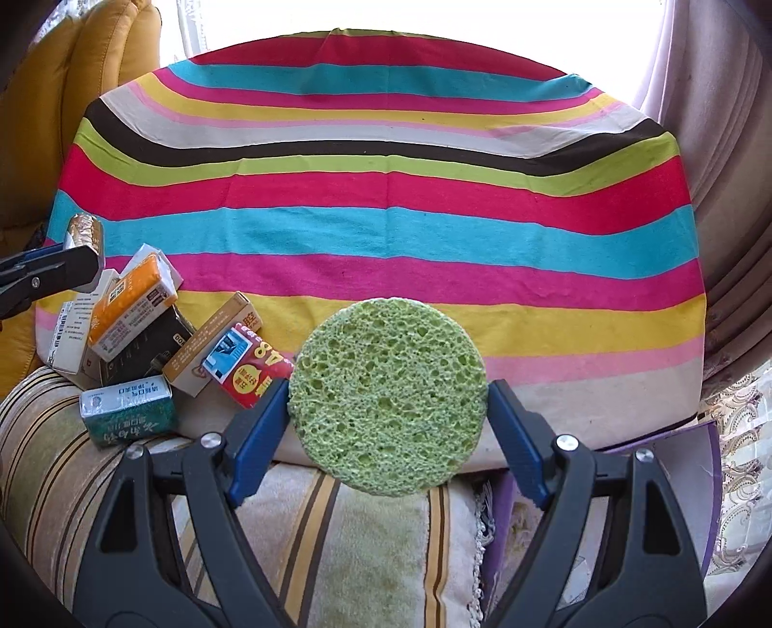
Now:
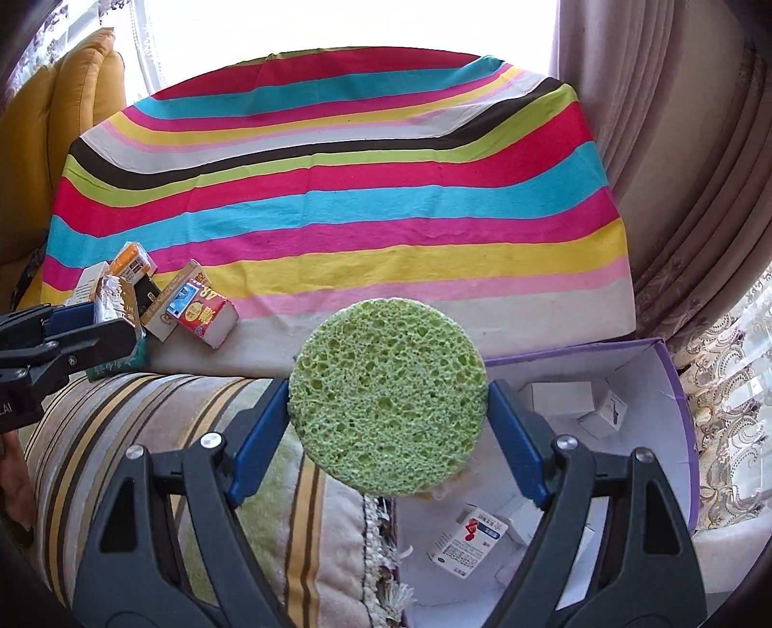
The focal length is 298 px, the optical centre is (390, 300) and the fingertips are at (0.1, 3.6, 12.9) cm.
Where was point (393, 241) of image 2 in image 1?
[503, 297]
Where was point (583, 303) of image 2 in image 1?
[664, 384]
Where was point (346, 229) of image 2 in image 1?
[445, 271]
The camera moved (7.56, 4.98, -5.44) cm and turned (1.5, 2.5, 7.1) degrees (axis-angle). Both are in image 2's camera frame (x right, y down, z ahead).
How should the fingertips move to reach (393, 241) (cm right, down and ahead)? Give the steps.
Match in image 1: (503, 297)
Lens distortion: small
Corrected for the turn = (503, 297) rotated by (-1.5, -2.5, -7.1) degrees = (488, 292)
Shift in x = 488 − 393 = 95 px
Pixels from centre = 488 − 390 = 98 px
Depth = (focal length × move right − pixels from centre × move ahead) ÷ shift = (298 × 7.56 − 98 × (-5.44)) ÷ 95 = (2252.88 − (-533.12)) ÷ 95 = 2786 ÷ 95 = 29.3 cm
Right of the camera = (x − centre x) × depth ÷ focal length = (393 − 390) × 29.3 ÷ 298 = 0.3 cm
Down from the camera = (y − centre y) × depth ÷ focal length = (241 − 300) × 29.3 ÷ 298 = -5.8 cm
Offset = (right, down, depth) − fingertips = (0.3, -5.8, 29.3) − (0.1, 3.6, 12.9) = (0.2, -9.4, 16.4) cm
Is that point where the fingertips would close? no
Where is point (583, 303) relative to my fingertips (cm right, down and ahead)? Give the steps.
Match in image 1: (664, 384)
Lens distortion: too large to triangulate
Depth by eye ≈ 25.0 cm
Right of the camera ≈ 19.1 cm
Down from the camera ≈ 0.3 cm
Offset = (right, down, depth) − fingertips = (19.1, 0.3, 25.0) − (0.1, 3.6, 12.9) = (19.0, -3.3, 12.1) cm
Is that point where the fingertips would close? no
